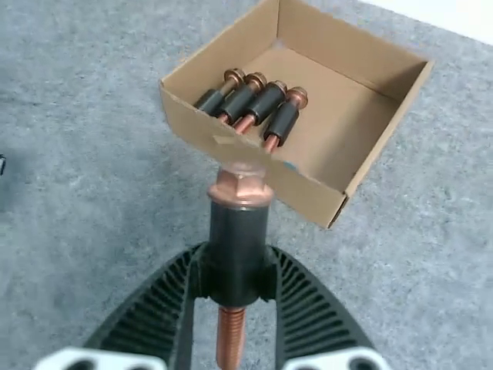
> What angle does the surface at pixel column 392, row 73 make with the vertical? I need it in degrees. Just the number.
1
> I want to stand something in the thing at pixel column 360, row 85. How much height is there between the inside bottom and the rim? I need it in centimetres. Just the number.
5.0
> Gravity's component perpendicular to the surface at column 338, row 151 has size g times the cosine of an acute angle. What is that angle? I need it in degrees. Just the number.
1
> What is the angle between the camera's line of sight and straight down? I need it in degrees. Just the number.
31
